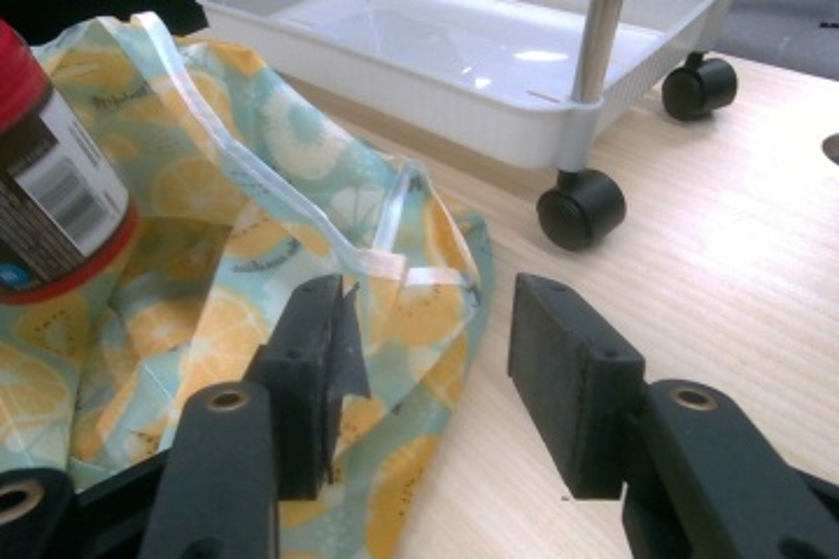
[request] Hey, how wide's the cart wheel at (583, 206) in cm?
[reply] 4.0
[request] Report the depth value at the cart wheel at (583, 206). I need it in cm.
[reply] 24.1
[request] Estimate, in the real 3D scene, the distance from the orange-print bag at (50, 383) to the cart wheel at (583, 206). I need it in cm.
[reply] 23.7
